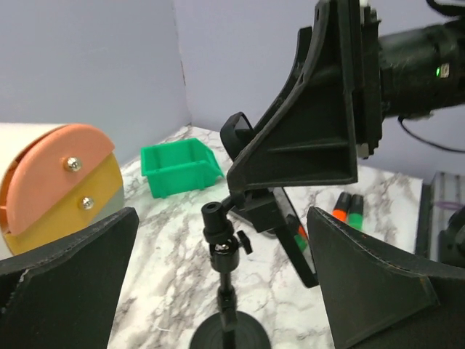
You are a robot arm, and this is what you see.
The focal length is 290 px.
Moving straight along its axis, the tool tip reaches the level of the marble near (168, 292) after 7.3 centimeters.
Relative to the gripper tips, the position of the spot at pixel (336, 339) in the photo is lower.
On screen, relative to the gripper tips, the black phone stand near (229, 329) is lower.
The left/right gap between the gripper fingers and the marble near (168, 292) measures 10.1 centimeters to the left.
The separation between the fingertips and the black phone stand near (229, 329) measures 19.4 centimeters.
